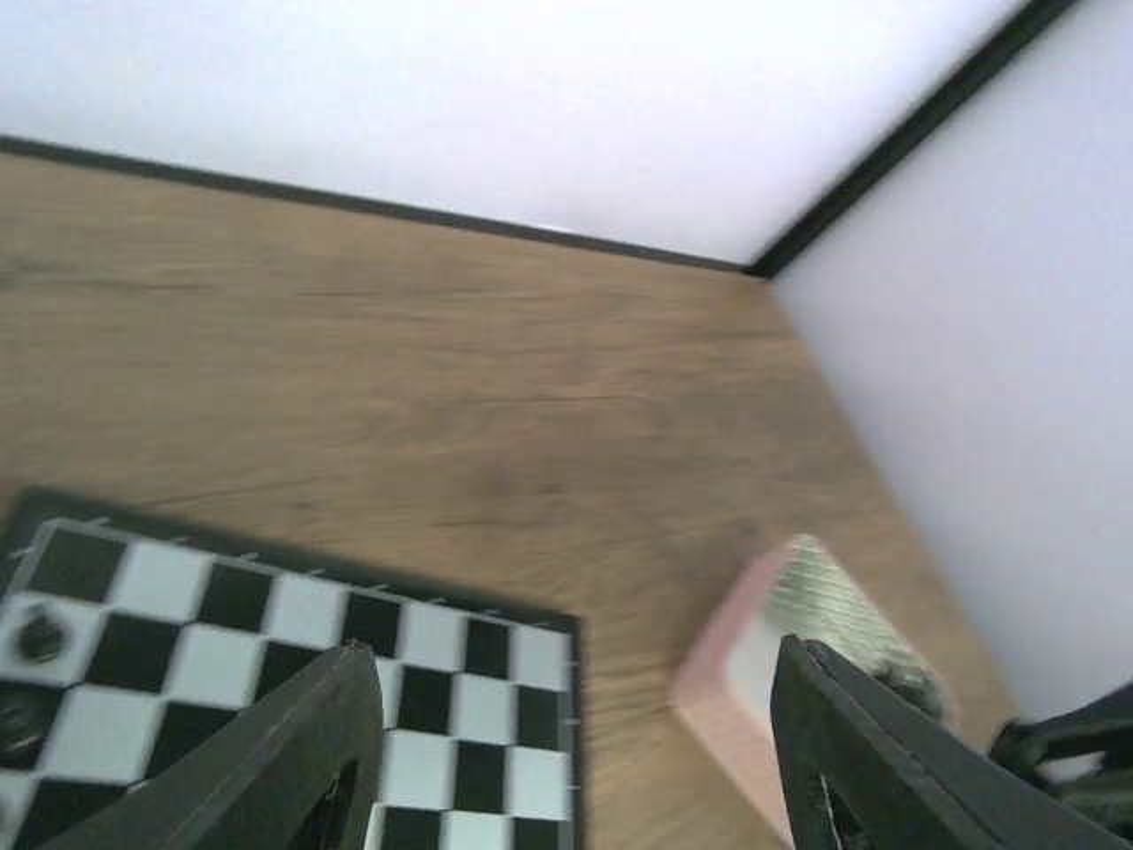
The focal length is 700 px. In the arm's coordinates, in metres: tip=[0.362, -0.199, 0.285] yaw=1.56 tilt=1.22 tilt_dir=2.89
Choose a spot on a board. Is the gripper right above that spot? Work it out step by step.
Board: pixel (268, 640)
Spot straight below the gripper: below the picture
Error right in the picture ≈ -0.008 m
Error up in the picture ≈ 0.096 m
Picture right, in the arm's axes = (cos(yaw), sin(yaw)) = (cos(1.56), sin(1.56)) = (0.011, 1.000)
Picture up, in the arm's axes = (-sin(yaw), cos(yaw)) = (-1.000, 0.011)
Move = error right × picture right + error up × picture up = -0.008 × (0.011, 1.000) + 0.096 × (-1.000, 0.011) = (-0.096, -0.007) m
Goal = tip + move = (0.362, -0.199) + (-0.096, -0.007) = (0.266, -0.206) m
Distance to move = √((-0.096)² + (-0.007)²) = 0.096 m
Lined up (within 0.02 m)? 0.096 ≥ 0.02, so no
